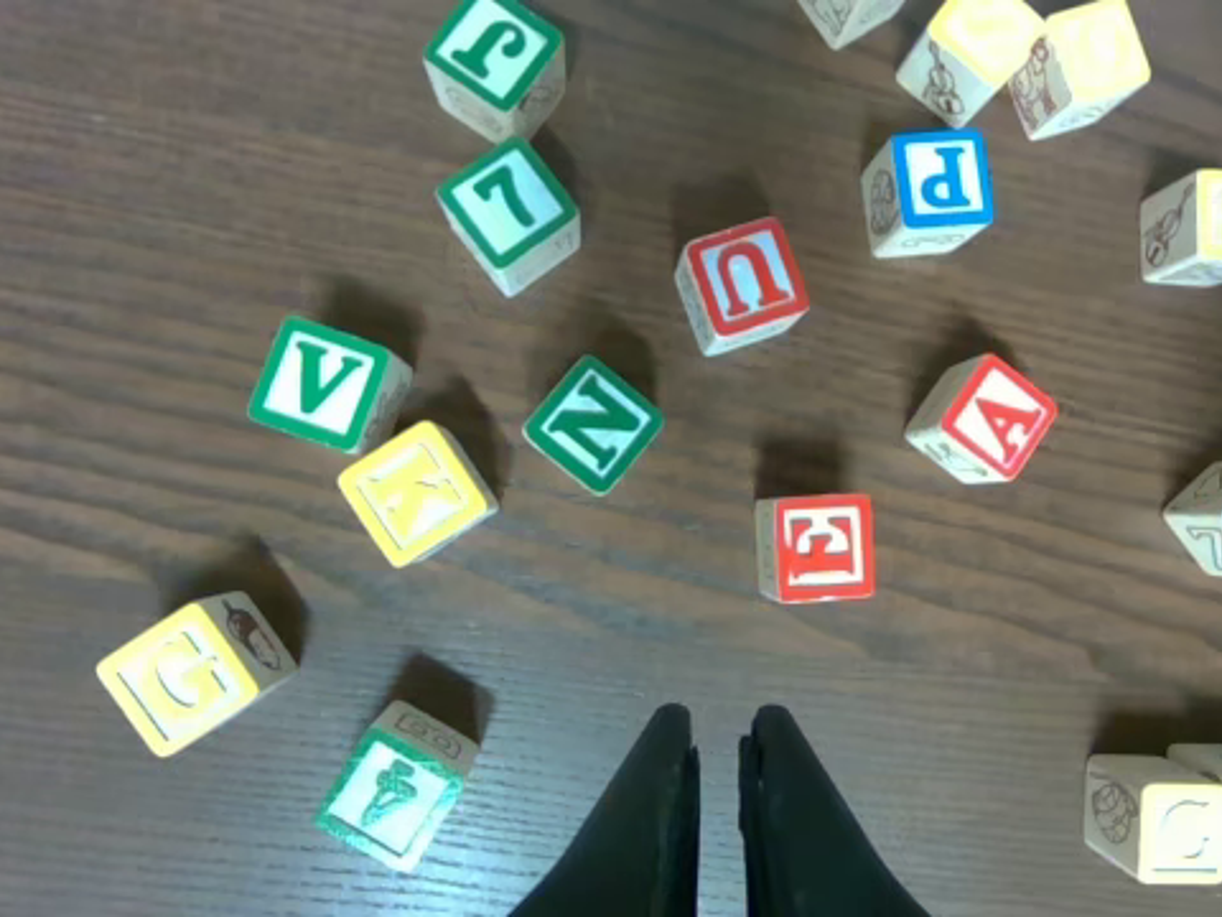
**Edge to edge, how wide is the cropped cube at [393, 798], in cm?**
2.9 centimeters

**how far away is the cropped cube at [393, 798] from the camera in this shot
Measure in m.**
0.219 meters

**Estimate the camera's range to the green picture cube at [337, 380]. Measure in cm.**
22.3 centimeters

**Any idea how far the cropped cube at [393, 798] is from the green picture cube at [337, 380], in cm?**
11.3 centimeters

